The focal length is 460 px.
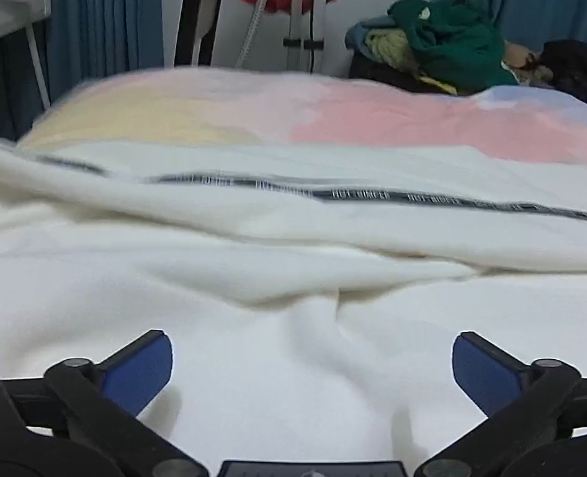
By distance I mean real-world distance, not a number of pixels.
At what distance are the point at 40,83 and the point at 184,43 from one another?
1.00 m

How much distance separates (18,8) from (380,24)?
1.27 metres

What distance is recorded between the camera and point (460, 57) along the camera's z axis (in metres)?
1.22

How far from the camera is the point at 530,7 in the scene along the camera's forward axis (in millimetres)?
1514

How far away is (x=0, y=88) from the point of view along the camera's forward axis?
1.66 m

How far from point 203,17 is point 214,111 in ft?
2.17

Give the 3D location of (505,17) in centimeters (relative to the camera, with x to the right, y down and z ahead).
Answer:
(82.9, -86.9, 154.1)

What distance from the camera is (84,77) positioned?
1.68 meters

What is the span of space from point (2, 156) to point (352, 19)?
5.254ft

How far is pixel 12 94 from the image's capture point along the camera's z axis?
1676 millimetres

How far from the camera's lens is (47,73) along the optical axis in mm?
1652

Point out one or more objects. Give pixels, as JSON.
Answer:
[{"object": "white garment", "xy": [285, 265]}]

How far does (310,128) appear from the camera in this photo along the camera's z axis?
486 mm

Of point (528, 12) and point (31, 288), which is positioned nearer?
point (31, 288)

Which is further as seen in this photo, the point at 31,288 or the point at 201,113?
the point at 201,113

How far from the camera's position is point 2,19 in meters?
1.17

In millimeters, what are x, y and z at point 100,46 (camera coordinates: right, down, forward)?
(-773, -752, 1618)

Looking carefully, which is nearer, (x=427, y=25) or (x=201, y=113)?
(x=201, y=113)
